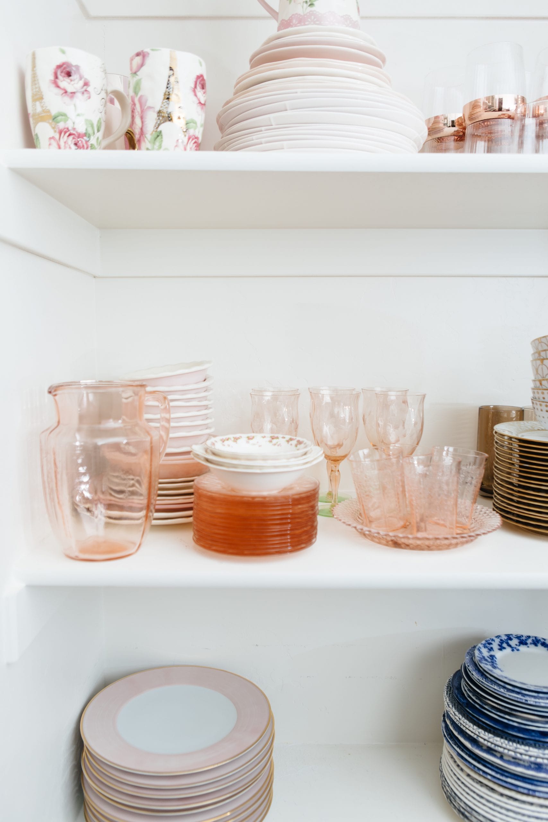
Can u tell how long the pink glass pitcher @ (103,466) is
(Unit: metres)
Answer:
Roughly 0.206 meters
0.3 meters wide hole, the floral mug @ (70,100) pass or not
Answer:
Yes
I'm curious how wide the amber tumbler @ (489,436) is. (Unit: metres)
Answer:
Roughly 0.068 meters
Quick question, how long is the pink glass plate with beaded edge @ (421,541) in metres?
Answer:
Roughly 0.200 meters
Measure the width of the pink glass pitcher @ (103,466) from the image. (Unit: metres)
Answer:
Roughly 0.135 meters
Find the distance between the pink glass pitcher @ (103,466) and the camera. (Unit: metres)
Answer:
Roughly 0.880 meters
